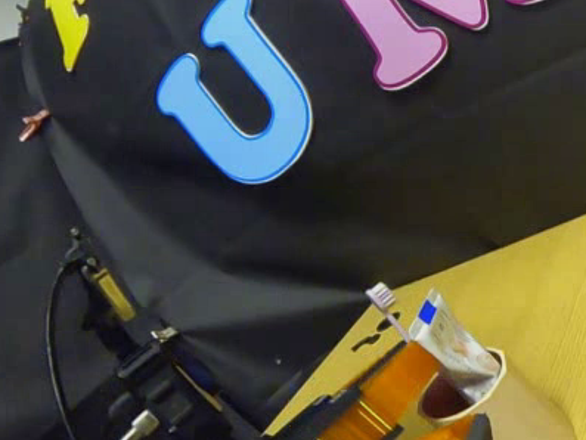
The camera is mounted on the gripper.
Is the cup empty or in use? The cup is in use, with items standing in it.
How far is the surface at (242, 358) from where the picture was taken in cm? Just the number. 110.4
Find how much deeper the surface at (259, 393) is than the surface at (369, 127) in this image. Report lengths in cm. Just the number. 43.6
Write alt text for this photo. A robot gripper beside a cup of toothbrushing items, with bright letters on a black backdrop behind.
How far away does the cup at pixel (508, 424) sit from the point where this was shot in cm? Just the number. 25.1
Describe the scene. A tilted view shows a light wooden surface in front of a black backdrop decorated with large colorful letters. At the lower right, a cup holds a toothbrush and a tube, with orange gripper parts close to it. Black mechanical parts and a cable are at the lower left.
